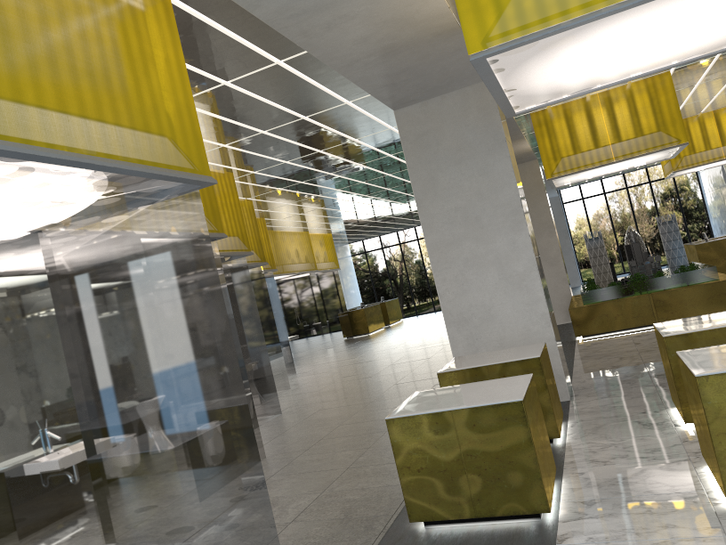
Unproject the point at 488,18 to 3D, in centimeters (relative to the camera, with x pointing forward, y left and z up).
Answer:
(684, -100, 211)

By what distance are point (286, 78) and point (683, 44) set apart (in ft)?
17.8

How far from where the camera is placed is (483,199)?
13514 mm

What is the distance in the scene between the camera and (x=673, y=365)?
394 inches

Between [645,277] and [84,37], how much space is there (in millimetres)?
18159

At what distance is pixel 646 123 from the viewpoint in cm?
2038

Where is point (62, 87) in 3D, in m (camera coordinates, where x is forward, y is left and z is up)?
(5.54, 2.27, 1.44)

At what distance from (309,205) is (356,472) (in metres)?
18.2

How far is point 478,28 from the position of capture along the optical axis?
6854 millimetres

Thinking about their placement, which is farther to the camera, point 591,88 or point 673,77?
point 673,77

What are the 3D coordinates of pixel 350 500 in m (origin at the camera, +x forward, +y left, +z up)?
(9.30, 0.17, -2.75)

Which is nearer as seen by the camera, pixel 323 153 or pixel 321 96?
pixel 321 96

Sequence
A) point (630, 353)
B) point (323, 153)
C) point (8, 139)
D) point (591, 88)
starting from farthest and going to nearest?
point (323, 153)
point (630, 353)
point (591, 88)
point (8, 139)

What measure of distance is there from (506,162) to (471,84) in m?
1.41

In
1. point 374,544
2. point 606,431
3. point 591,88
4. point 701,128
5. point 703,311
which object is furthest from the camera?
point 701,128

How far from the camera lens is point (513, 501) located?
752cm

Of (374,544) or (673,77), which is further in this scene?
(673,77)

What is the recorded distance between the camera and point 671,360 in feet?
32.9

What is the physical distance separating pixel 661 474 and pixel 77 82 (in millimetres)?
6786

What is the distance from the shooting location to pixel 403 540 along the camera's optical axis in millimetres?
7579

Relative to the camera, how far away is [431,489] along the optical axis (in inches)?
303

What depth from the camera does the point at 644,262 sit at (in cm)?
2300

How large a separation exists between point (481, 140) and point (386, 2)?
534 centimetres
